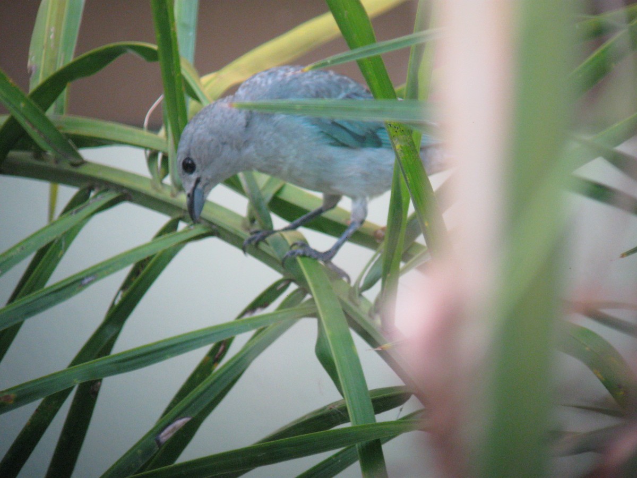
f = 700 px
The distance between the lens and the bird at column 293, row 150 is 31.7 centimeters.
